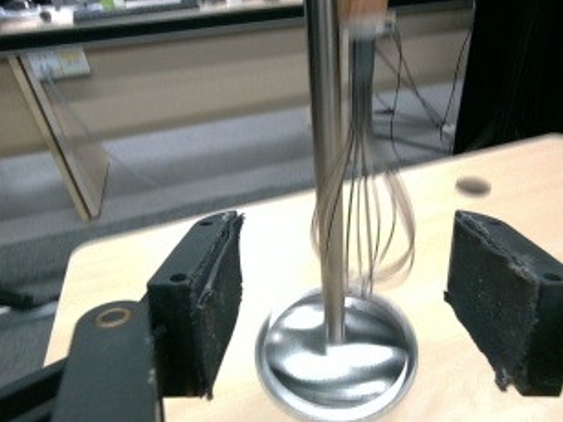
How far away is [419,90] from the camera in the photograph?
1.866 metres

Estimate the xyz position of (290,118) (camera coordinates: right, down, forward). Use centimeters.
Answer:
(6.2, -58.1, 249.5)

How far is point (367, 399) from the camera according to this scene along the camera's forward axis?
321 millimetres

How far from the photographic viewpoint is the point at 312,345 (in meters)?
0.370

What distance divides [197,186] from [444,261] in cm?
156.2

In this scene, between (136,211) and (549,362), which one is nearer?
(549,362)

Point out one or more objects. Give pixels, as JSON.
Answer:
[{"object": "whisk", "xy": [378, 210]}]

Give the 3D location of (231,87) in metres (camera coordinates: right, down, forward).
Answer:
(-0.191, -0.486, 1.576)

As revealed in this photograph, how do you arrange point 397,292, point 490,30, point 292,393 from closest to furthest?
point 292,393
point 397,292
point 490,30

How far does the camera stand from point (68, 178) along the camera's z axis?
1596mm

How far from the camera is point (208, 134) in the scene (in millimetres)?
2369

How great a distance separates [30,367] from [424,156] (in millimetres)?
1770

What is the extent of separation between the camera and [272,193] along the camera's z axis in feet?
5.932

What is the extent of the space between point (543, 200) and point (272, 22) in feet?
2.849

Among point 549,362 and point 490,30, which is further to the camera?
point 490,30

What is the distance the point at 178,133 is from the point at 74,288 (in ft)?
6.709

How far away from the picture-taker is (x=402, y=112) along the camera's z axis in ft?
6.549

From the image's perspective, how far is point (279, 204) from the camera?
587 millimetres
